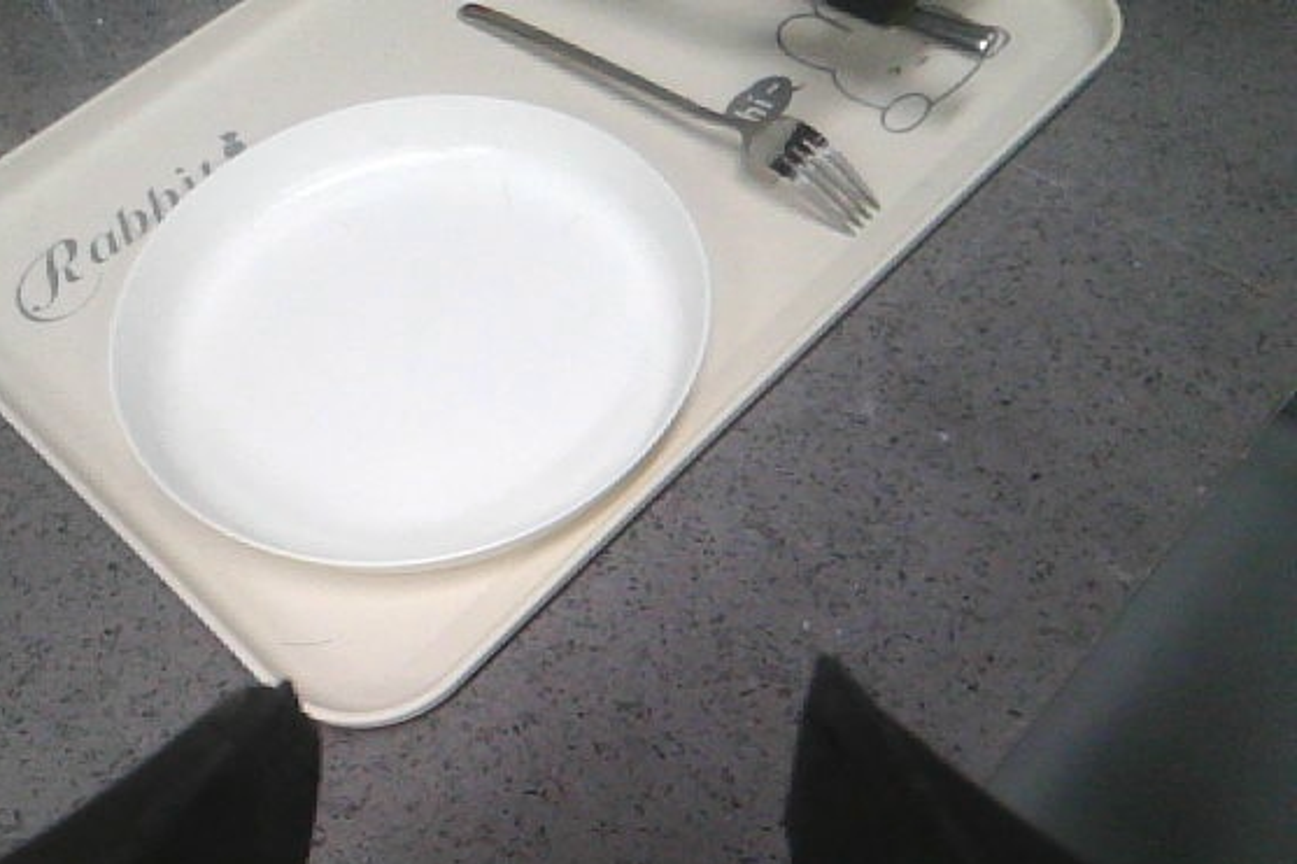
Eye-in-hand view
1. distance camera the white plate
Answer in inches.
14.4in
2. narrower than 3in, the white plate?
no
3. What's the camera's distance to the fork? Answer in inches.
14.7in
4. How far off is the fork at (788, 150) from the white plate at (415, 327)? Answer in inches.
5.3in
